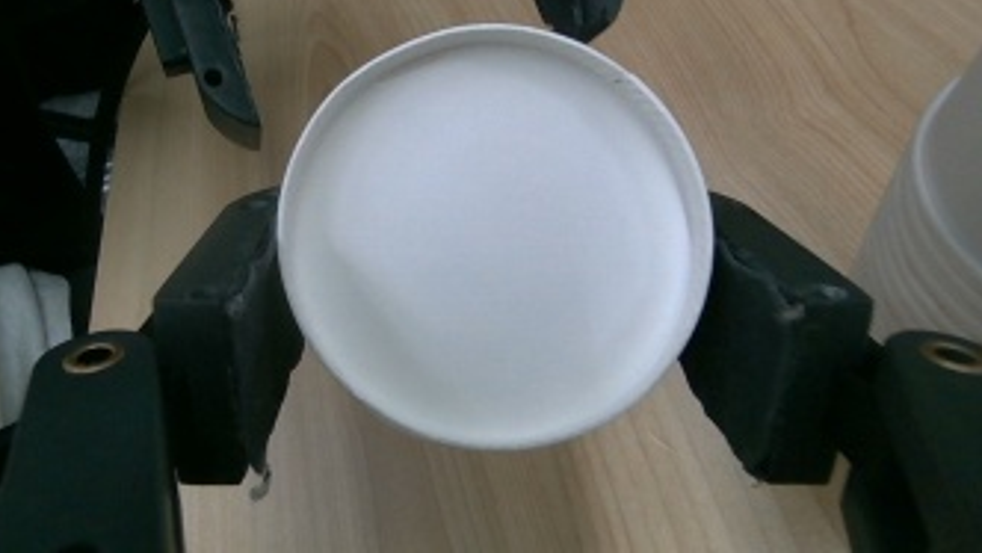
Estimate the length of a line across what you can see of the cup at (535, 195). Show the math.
Physical size ~ 5.2 cm
Opposite edges: (345, 386), (644, 87)
Apparent size = sqrt((644 - 345)**2 + (386 - 87)**2) = 423 px
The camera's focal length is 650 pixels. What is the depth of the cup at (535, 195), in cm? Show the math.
Depth = focal length * physical size / apparent size = 650 * 5.2 / 423 = 8.0 cm
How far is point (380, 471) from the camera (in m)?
0.208
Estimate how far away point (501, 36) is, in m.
0.082
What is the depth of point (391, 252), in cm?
8.1
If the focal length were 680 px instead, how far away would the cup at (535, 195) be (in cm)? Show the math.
Depth = focal length * physical size / apparent size = 680 * 5.2 / 423 = 8.4 cm
